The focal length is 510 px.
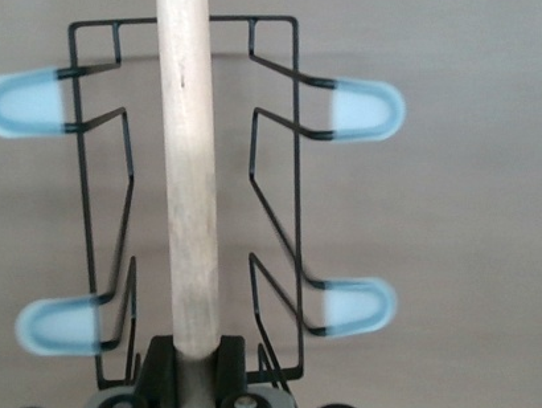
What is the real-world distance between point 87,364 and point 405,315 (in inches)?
10.17

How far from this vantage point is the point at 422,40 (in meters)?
0.388

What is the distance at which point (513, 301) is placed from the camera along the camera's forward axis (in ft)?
1.412

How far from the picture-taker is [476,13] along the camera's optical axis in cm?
38.8

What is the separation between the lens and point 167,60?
134mm

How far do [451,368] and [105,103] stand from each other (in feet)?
1.141

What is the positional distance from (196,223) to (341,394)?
333mm

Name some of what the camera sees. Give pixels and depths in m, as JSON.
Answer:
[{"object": "rod", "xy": [183, 138], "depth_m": 0.138}]

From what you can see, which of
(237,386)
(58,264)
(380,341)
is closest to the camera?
(237,386)

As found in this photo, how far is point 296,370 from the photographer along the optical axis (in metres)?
0.392

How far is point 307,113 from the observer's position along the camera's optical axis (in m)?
0.391

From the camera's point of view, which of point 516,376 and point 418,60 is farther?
point 516,376

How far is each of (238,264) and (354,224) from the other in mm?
96

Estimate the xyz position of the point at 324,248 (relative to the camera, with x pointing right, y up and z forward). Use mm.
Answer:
(41, -34, 410)

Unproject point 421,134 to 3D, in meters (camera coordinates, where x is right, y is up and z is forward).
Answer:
(0.114, 0.054, 0.401)

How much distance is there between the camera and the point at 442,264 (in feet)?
1.379

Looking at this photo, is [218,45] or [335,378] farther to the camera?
[335,378]

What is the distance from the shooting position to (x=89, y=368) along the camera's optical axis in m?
0.411
